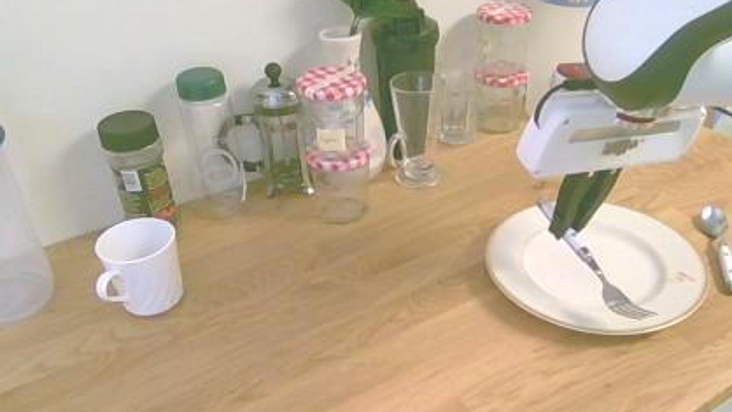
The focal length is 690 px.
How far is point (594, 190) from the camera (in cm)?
71.7
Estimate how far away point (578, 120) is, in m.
0.620
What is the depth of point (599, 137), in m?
0.651
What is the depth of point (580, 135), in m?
0.640
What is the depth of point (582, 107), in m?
0.615
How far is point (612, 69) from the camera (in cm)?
47.9
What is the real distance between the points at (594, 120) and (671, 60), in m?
0.182
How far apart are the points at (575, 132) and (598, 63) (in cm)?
14.7
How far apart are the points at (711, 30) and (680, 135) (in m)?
0.288
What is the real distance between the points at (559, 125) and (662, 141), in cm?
14.0
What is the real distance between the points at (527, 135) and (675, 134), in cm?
16.5
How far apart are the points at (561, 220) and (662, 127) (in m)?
0.141
